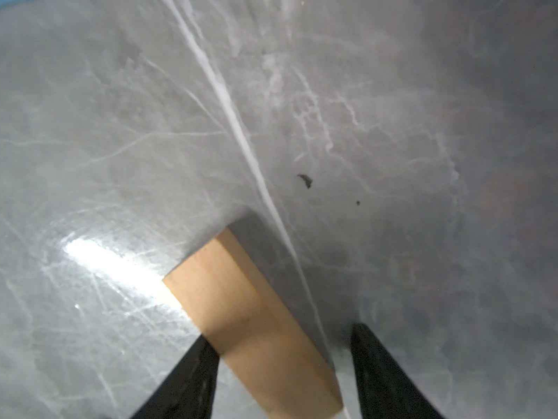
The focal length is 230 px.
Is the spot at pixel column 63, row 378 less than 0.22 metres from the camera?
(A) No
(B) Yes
B
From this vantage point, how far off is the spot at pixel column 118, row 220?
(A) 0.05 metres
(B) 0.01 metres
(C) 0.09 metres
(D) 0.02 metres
C
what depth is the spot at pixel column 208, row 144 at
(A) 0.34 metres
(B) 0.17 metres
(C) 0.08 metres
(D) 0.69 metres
C
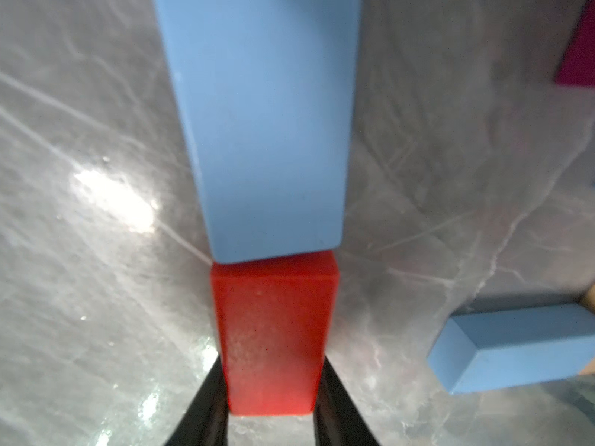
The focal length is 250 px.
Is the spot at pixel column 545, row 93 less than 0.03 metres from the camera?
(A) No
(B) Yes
A
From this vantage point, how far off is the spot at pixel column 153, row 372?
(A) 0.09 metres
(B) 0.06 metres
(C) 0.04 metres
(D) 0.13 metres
A
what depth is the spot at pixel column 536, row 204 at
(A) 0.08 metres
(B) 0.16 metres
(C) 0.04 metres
A
